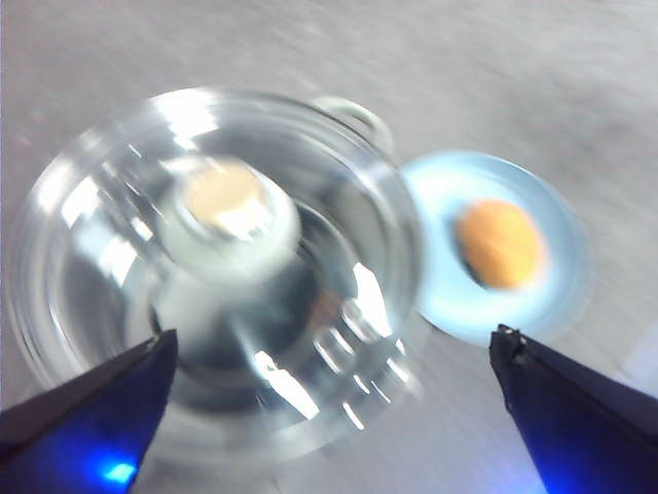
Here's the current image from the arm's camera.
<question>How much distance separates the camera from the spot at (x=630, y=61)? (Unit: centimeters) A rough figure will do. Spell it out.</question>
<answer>sixty centimetres</answer>
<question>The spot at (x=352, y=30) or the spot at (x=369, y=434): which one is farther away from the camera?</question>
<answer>the spot at (x=352, y=30)</answer>
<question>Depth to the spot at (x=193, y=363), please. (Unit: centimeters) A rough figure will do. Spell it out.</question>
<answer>thirty-six centimetres</answer>
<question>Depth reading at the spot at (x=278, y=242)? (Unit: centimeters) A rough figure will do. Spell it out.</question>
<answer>twenty-six centimetres</answer>
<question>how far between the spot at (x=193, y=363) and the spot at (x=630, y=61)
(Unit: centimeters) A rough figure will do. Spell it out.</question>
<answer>sixty-four centimetres</answer>
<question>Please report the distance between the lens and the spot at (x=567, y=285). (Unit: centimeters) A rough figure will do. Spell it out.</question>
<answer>forty-four centimetres</answer>
